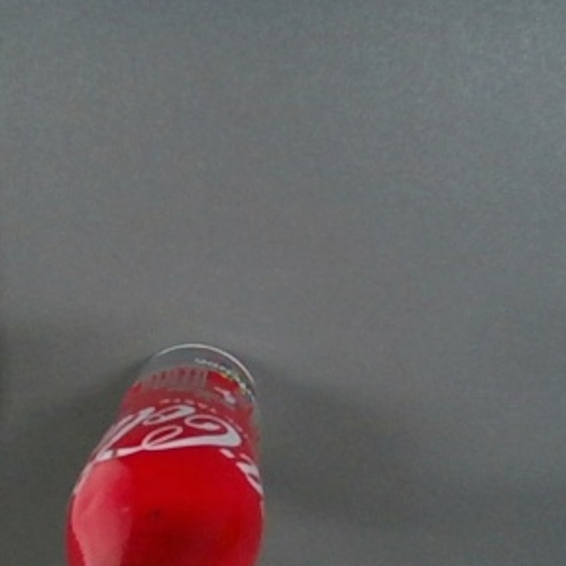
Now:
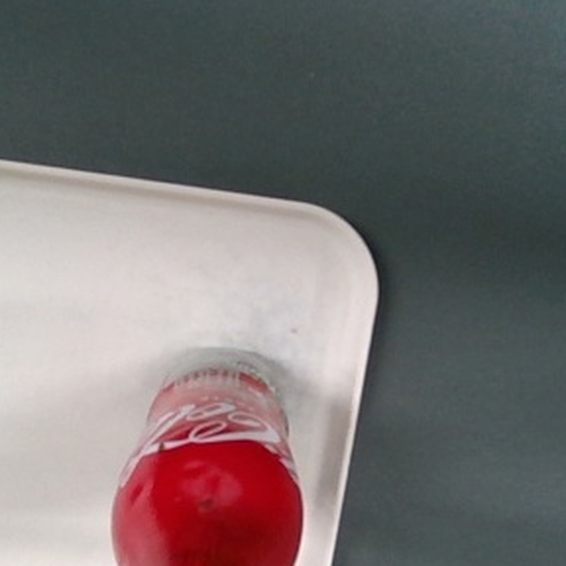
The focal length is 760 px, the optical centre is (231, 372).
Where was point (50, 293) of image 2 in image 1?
out of view
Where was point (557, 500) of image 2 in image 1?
[206, 47]
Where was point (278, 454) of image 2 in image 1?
moved
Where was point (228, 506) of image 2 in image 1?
moved
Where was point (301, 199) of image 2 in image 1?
out of view
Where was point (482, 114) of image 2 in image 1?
out of view
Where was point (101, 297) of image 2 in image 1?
out of view
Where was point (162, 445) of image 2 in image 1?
moved
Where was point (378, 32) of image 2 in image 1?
out of view
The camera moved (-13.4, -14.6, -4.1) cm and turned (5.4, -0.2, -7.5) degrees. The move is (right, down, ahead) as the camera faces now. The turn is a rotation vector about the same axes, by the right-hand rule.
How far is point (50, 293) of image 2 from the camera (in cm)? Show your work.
In image 1: out of view, so can't triangulate
Estimated depth ≈ 31.6 cm
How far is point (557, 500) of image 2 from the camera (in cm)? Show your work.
In image 1: (206, 47)
Lens distortion: small
With the camera's turn undone = (206, 47) rotated by (-5.4, 0.2, 7.5) degrees = (246, 128)
Shift in y = 128 - 500 = -372 px
Pixels from centre = 128 - 372 = -244 px
Depth = (focal length * move down - pixels from centre * move ahead) / shift = (760 * (-14.6) - (-244) * (-4.1)) / (-372) = (-11096 - 1000.4) / (-372) = -12096.4 / (-372) = 32.5 cm
